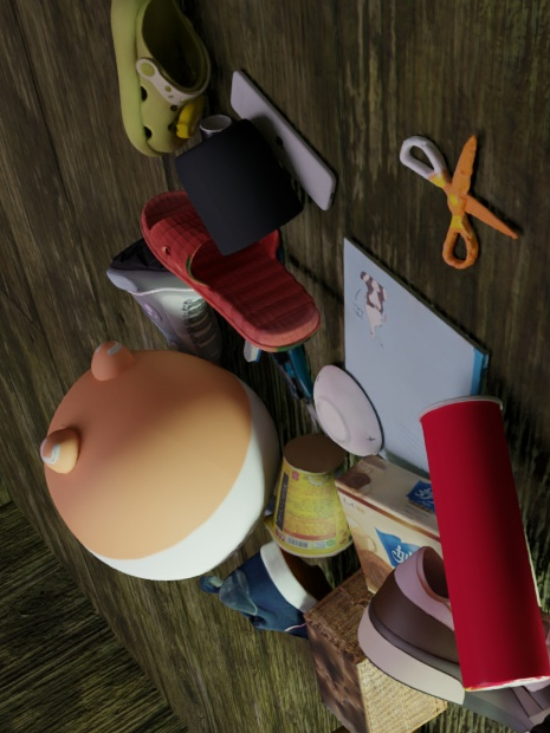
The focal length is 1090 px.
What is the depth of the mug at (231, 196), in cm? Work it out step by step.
Edges: (206, 136), (264, 237)
Actual size across the view ≈ 10.6 cm
Size in pixels = √((264 - 206)² + (237 - 136)²) = 116 px
Depth = focal length · actual size / size in pixels = 1090 · 10.6 / 116 = 99.6 cm
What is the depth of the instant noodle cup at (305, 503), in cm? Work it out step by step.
Edges: (307, 434), (313, 558)
Actual size across the view ≈ 13.9 cm
Size in pixels = √((313 - 307)² + (558 - 434)²) = 124 px
Depth = focal length · actual size / size in pixels = 1090 · 13.9 / 124 = 122.2 cm
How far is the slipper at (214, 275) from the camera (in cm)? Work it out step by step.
Edges: (154, 195), (311, 338)
Actual size across the view ≈ 20.4 cm
Size in pixels = √((311 - 154)² + (338 - 195)²) = 212 px
Depth = focal length · actual size / size in pixels = 1090 · 20.4 / 212 = 104.9 cm
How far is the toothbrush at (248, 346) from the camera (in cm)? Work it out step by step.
Edges: (278, 246), (251, 362)
Actual size across the view ≈ 12.4 cm
Size in pixels = √((278 - 251)² + (362 - 246)²) = 119 px
Depth = focal length · actual size / size in pixels = 1090 · 12.4 / 119 = 113.6 cm
